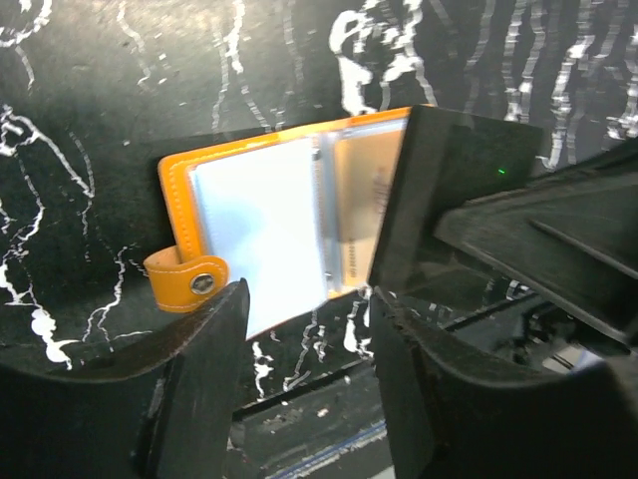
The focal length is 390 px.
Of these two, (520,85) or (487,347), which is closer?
(520,85)

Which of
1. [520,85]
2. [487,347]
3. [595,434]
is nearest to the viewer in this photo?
[595,434]

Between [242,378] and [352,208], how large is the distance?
0.119 meters

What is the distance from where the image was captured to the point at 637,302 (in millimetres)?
144

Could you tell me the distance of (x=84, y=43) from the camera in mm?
144

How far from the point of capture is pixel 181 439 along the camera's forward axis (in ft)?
0.265

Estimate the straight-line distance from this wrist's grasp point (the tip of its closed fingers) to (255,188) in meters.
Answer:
0.062

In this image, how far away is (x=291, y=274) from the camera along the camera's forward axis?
21.0cm

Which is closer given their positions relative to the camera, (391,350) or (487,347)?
(391,350)

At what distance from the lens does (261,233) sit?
0.193 m

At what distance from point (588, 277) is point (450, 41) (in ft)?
0.493

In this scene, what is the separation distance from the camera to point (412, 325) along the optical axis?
101 millimetres

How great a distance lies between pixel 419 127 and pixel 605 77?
0.256 metres

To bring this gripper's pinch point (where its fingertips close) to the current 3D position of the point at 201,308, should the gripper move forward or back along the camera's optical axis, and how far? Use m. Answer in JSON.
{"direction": "back", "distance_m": 0.034}

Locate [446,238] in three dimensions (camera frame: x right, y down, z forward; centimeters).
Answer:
(5.7, -0.2, 16.5)

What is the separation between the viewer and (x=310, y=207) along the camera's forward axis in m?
0.202

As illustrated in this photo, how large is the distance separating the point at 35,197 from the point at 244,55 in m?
0.104

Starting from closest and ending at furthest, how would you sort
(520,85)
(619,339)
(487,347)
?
(619,339), (520,85), (487,347)

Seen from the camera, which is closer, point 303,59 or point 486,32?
point 303,59

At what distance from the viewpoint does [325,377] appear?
0.267 m

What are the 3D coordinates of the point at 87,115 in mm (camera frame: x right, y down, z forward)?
(-88, -50, 151)

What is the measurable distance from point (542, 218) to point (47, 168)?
194mm

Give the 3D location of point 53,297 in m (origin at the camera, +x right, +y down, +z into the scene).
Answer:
(-0.112, 0.024, 0.167)

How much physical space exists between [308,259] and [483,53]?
0.167 m

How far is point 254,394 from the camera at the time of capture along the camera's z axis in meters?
0.240

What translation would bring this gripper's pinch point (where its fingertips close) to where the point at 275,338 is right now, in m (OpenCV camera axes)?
(-0.020, 0.038, 0.083)

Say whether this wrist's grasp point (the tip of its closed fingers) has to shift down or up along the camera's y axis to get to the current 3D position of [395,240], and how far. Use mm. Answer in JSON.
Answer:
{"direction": "up", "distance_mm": 19}
